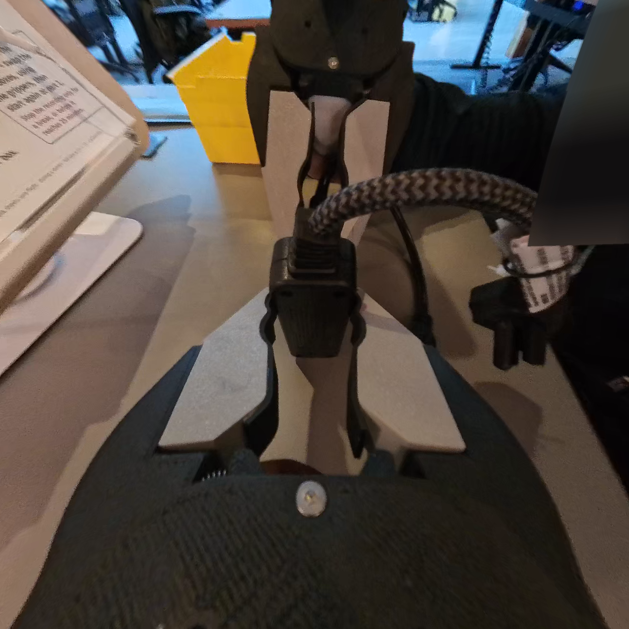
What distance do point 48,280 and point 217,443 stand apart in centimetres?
32.0

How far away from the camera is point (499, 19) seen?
3.401 m

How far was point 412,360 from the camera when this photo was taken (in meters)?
0.087

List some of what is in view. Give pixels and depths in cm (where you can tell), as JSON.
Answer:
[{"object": "yellow bin", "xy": [221, 112], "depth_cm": 33.0}, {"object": "braided cord", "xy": [425, 190]}, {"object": "black socket block", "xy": [312, 306], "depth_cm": 11.2}]

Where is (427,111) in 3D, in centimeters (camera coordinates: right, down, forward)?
(11.3, -20.4, 26.5)

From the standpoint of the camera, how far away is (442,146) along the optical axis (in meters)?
0.285

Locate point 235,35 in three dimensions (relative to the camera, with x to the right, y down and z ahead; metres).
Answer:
(-0.418, -1.479, 1.401)

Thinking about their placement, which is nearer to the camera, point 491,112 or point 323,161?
point 323,161

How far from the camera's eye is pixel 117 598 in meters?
0.039

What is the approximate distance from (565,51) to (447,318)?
4.752m

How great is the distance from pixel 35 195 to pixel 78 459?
18.0cm

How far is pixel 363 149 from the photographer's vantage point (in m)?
0.152

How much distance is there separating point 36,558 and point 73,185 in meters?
0.242

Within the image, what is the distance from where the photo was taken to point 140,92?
566 mm

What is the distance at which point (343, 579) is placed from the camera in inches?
1.61

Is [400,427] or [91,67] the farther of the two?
[91,67]

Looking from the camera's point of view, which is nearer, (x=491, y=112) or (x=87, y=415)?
(x=87, y=415)

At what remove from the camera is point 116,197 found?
1.149ft
